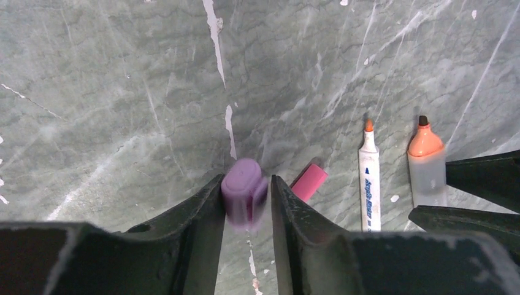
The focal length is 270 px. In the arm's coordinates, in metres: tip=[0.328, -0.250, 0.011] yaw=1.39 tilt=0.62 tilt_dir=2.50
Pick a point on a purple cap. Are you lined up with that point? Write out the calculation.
Purple cap: at (244, 184)
Where the gripper would land if it went straight down: (248, 180)
Offset right in the picture ≈ -0.008 m
Offset up in the picture ≈ 0.009 m
Picture right, in the arm's axes = (cos(yaw), sin(yaw)) = (cos(1.39), sin(1.39)) = (0.180, 0.984)
Picture up, in the arm's axes = (-sin(yaw), cos(yaw)) = (-0.984, 0.180)
Move = offset right * picture right + offset up * picture up = -0.008 * (0.180, 0.984) + 0.009 * (-0.984, 0.180) = (-0.010, -0.006) m
Goal = tip + move = (0.328, -0.250) + (-0.010, -0.006) = (0.318, -0.256) m
Distance to move = sqrt((-0.010)^2 + (-0.006)^2) = 0.012 m
Lined up (within 0.02 m)? 0.012 < 0.02, so yes
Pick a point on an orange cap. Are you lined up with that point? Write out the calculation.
Orange cap: at (427, 144)
Where the gripper would land if it went straight down: (248, 180)
Offset right in the picture ≈ 0.123 m
Offset up in the picture ≈ 0.011 m
Picture right, in the arm's axes = (cos(yaw), sin(yaw)) = (cos(1.39), sin(1.39)) = (0.180, 0.984)
Picture up, in the arm's axes = (-sin(yaw), cos(yaw)) = (-0.984, 0.180)
Move = offset right * picture right + offset up * picture up = 0.123 * (0.180, 0.984) + 0.011 * (-0.984, 0.180) = (0.011, 0.123) m
Goal = tip + move = (0.328, -0.250) + (0.011, 0.123) = (0.339, -0.127) m
Distance to move = sqrt(0.011^2 + 0.123^2) = 0.123 m
Lined up (within 0.02 m)? 0.123 >= 0.02, so no
